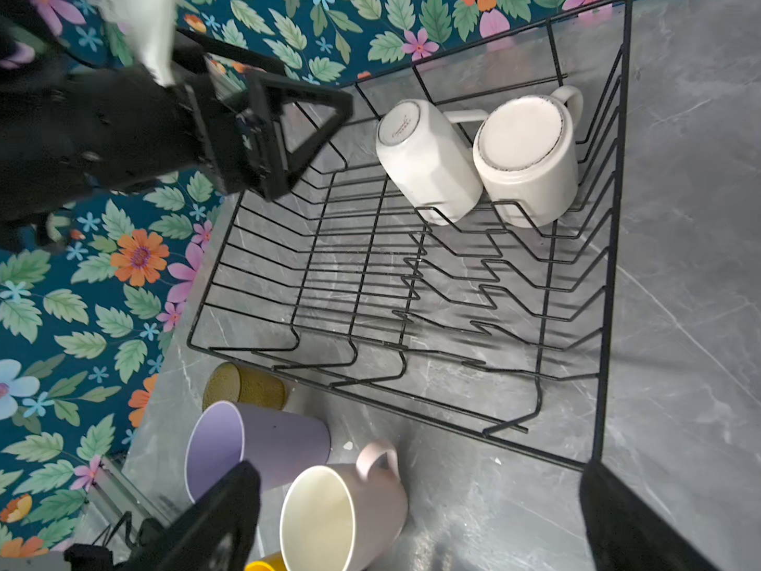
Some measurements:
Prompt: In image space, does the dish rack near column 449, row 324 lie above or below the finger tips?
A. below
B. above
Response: B

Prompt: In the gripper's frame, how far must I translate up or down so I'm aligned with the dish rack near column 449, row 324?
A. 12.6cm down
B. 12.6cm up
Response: A

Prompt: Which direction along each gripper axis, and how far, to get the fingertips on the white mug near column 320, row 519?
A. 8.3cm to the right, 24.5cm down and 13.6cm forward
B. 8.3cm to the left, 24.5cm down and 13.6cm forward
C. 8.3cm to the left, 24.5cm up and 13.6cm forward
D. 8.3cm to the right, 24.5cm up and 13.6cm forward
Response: B

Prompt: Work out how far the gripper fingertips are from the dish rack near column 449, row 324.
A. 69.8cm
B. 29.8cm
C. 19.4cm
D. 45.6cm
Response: B

